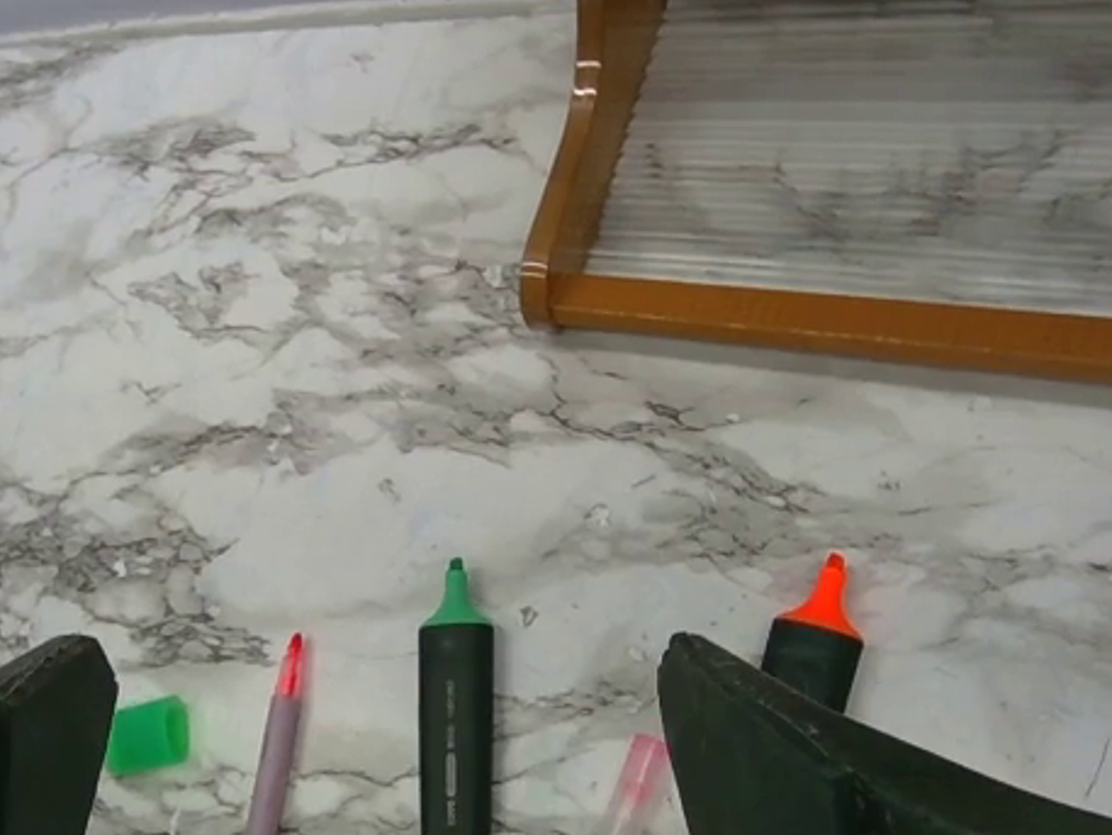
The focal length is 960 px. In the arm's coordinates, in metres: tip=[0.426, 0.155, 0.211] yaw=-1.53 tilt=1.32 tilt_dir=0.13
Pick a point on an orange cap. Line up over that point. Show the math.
Orange cap: pixel (823, 612)
Spot straight below the gripper: (597, 824)
Error right in the image: about 0.079 m
Error up in the image: about 0.059 m
Image right, in the arm's axes = (cos(yaw), sin(yaw)) = (cos(-1.53), sin(-1.53)) = (0.041, -0.999)
Image up, in the arm's axes = (-sin(yaw), cos(yaw)) = (0.999, 0.041)
Move = error right * image right + error up * image up = 0.079 * (0.041, -0.999) + 0.059 * (0.999, 0.041) = (0.062, -0.077) m
Target = tip + move = (0.426, 0.155) + (0.062, -0.077) = (0.488, 0.078) m
Distance to move = sqrt(0.062^2 + (-0.077)^2) = 0.099 m
Already lined up (within 0.02 m)? 0.099 >= 0.02, so no
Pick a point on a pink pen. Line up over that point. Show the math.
Pink pen: pixel (281, 729)
Spot straight below the gripper: (597, 824)
Error right in the image: about -0.113 m
Error up in the image: about 0.040 m
Image right, in the arm's axes = (cos(yaw), sin(yaw)) = (cos(-1.53), sin(-1.53)) = (0.041, -0.999)
Image up, in the arm's axes = (-sin(yaw), cos(yaw)) = (0.999, 0.041)
Move = error right * image right + error up * image up = -0.113 * (0.041, -0.999) + 0.040 * (0.999, 0.041) = (0.035, 0.115) m
Target = tip + move = (0.426, 0.155) + (0.035, 0.115) = (0.461, 0.270) m
Distance to move = sqrt(0.035^2 + 0.115^2) = 0.120 m
Already lined up (within 0.02 m)? 0.120 >= 0.02, so no
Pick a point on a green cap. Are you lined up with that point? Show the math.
Green cap: pixel (147, 741)
Spot straight below the gripper: (597, 824)
Error right in the image: about -0.170 m
Error up in the image: about 0.039 m
Image right, in the arm's axes = (cos(yaw), sin(yaw)) = (cos(-1.53), sin(-1.53)) = (0.041, -0.999)
Image up, in the arm's axes = (-sin(yaw), cos(yaw)) = (0.999, 0.041)
Move = error right * image right + error up * image up = -0.170 * (0.041, -0.999) + 0.039 * (0.999, 0.041) = (0.032, 0.171) m
Target = tip + move = (0.426, 0.155) + (0.032, 0.171) = (0.458, 0.326) m
Distance to move = sqrt(0.032^2 + 0.171^2) = 0.174 m
Lined up (within 0.02 m)? 0.174 >= 0.02, so no
